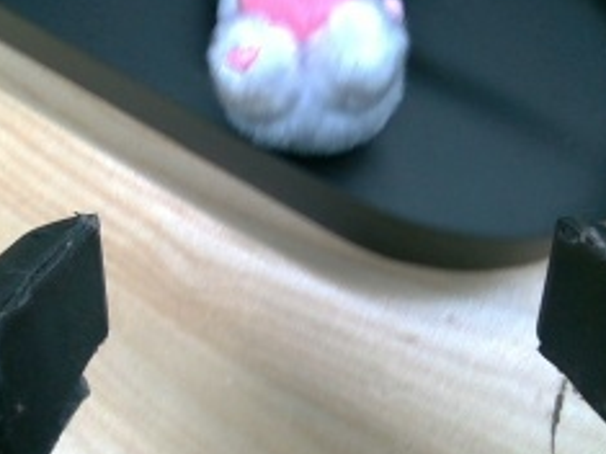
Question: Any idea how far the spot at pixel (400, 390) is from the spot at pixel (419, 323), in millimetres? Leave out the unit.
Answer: 20

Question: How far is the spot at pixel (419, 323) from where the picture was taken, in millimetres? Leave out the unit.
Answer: 165

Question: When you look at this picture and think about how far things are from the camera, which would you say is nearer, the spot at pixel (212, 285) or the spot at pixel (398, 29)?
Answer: spot at pixel (398, 29)

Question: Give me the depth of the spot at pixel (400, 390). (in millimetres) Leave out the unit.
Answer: 158

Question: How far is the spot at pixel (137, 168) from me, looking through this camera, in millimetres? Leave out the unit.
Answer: 178

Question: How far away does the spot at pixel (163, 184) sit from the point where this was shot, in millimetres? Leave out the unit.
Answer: 176

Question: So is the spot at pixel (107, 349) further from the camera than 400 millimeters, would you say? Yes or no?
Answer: no

